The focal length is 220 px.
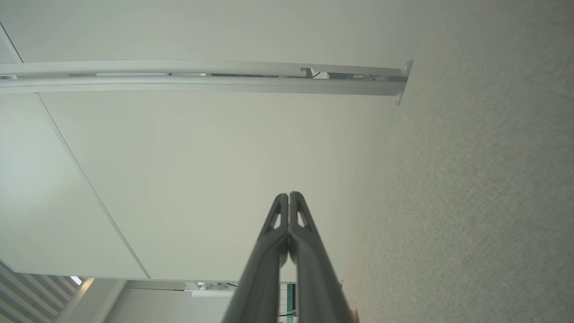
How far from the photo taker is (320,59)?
556mm

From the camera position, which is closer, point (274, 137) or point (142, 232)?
point (274, 137)

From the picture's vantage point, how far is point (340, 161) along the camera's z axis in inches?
28.14

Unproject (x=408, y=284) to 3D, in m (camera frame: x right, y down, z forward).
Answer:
(0.145, 0.126, 0.261)

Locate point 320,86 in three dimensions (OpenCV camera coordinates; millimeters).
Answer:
(90, -246, 589)

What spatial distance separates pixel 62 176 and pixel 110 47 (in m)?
0.551

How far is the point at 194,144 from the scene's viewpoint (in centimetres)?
70.0

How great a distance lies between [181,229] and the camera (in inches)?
36.96

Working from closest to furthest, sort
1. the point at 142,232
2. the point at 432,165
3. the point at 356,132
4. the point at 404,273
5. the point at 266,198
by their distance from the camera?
the point at 432,165 → the point at 404,273 → the point at 356,132 → the point at 266,198 → the point at 142,232

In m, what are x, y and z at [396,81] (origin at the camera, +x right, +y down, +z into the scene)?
(0.291, -0.260, 0.583)

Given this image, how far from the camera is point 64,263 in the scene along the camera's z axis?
1120 millimetres

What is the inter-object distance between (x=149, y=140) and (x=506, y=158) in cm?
81.0

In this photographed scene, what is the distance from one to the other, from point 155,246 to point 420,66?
1165 mm

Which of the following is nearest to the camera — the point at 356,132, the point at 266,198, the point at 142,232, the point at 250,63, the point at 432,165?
the point at 432,165

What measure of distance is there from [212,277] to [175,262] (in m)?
0.205

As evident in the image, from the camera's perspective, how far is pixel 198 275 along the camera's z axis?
1139 millimetres

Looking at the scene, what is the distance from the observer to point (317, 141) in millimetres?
679

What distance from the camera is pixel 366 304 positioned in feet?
1.330

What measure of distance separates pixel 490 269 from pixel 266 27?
589 millimetres

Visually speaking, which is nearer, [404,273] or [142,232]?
[404,273]

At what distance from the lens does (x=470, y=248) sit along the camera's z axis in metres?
0.172

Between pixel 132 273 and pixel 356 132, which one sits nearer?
pixel 356 132

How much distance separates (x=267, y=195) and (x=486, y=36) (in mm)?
709
